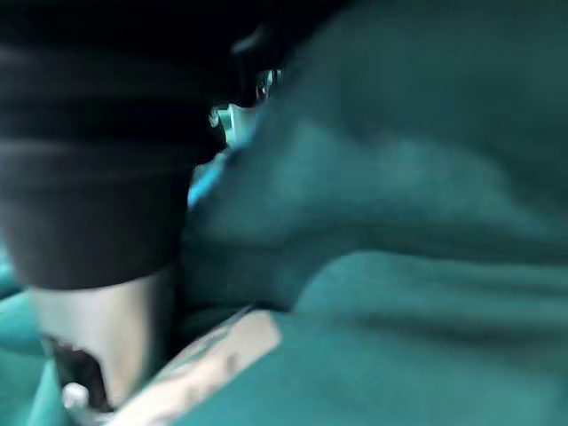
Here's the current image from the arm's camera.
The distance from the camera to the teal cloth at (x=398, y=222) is 6.3 cm.
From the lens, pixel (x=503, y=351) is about 5.1 cm away.
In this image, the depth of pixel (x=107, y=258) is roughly 8.4 cm.
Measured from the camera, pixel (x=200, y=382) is 7.8 cm away.
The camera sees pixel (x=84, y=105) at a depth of 6.7 cm.
